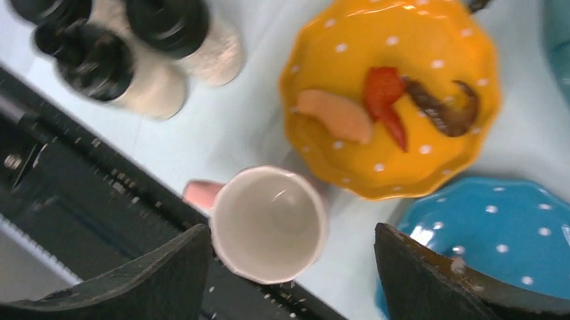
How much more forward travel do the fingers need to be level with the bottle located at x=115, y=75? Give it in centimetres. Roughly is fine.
15 cm more.

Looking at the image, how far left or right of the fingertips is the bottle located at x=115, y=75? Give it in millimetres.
Around 139 mm left.

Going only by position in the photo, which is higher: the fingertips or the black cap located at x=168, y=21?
In the photo, the black cap located at x=168, y=21 appears higher than the fingertips.

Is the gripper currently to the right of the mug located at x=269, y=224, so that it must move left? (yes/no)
yes

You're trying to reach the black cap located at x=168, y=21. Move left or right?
Left, no doubt.

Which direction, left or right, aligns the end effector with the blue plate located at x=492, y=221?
Hmm, right.

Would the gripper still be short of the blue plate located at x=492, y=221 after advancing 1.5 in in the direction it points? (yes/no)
yes

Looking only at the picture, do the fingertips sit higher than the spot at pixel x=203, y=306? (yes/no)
Yes.

